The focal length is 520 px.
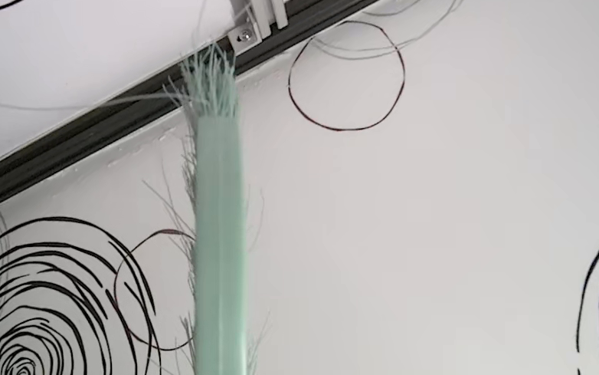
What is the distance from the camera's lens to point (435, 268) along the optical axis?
499mm

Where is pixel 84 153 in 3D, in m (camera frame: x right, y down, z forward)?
(-0.251, -0.036, 0.578)

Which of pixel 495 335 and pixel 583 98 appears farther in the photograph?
pixel 583 98

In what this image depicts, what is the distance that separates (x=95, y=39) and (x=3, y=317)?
30.6 centimetres

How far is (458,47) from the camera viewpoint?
0.575 metres

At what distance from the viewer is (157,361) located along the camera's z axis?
498mm

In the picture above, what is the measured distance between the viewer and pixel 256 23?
1.803 feet

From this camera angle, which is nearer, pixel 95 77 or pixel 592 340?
pixel 592 340

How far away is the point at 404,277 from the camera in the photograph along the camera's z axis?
500mm

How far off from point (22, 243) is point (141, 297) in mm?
169

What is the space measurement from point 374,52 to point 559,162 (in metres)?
0.203

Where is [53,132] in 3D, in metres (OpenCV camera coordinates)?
(-0.283, -0.058, 0.568)

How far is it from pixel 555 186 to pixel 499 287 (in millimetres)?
100

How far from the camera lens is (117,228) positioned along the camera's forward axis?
0.554m

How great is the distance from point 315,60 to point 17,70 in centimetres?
30.4

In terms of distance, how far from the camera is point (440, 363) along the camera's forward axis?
1.537ft

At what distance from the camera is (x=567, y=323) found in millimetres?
470

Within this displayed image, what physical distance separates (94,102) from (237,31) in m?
0.171

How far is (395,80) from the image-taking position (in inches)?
22.50

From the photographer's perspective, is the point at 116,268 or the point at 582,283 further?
the point at 116,268

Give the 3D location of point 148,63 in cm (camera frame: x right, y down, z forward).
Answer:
(-16.4, -12.0, 55.9)
